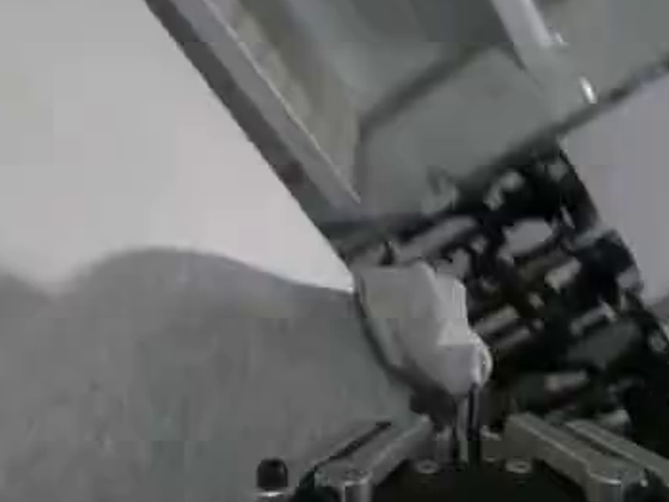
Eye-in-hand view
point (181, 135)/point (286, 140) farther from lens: Point (286, 140).
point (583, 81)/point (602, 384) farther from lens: Point (602, 384).
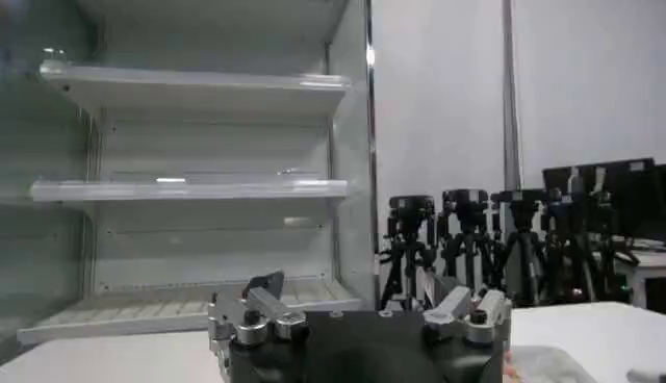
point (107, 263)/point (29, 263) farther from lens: Point (107, 263).
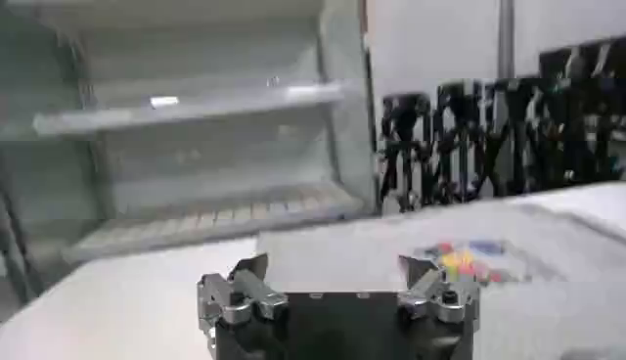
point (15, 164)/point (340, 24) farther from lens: Point (340, 24).
